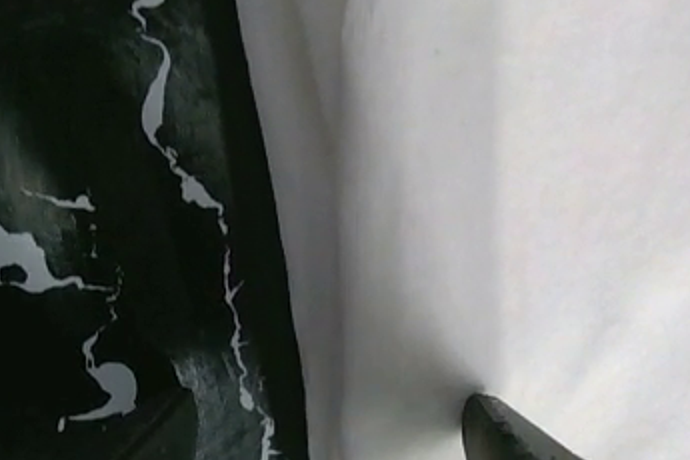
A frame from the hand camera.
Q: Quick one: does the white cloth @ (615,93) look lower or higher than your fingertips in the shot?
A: Higher.
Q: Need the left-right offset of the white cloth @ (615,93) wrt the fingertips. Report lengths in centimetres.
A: 5.5 cm to the right.
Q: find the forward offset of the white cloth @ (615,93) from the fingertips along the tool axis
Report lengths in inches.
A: 1.8 in.
